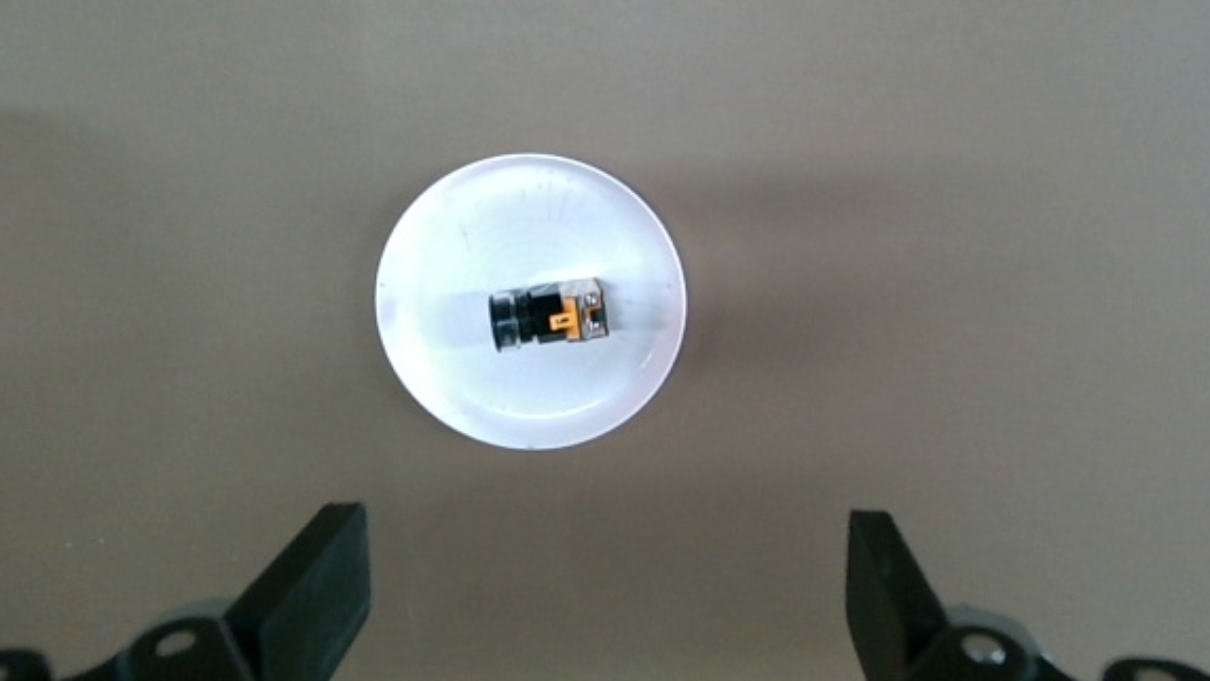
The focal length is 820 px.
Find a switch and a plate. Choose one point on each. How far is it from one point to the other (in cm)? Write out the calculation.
Switch: pixel (548, 316), depth ≈ 47.4 cm
Plate: pixel (464, 250), depth ≈ 49.9 cm
Difference in the image plane ≈ 6.7 cm
Depth difference = 49.9 - 47.4 = 2.5 cm
Distance = sqrt(difference in the image plane^2 + depth difference^2) = sqrt(6.7^2 + 2.5^2) = 7.2 cm
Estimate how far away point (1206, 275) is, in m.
0.530
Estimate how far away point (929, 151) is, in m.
0.505
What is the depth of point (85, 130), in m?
0.476
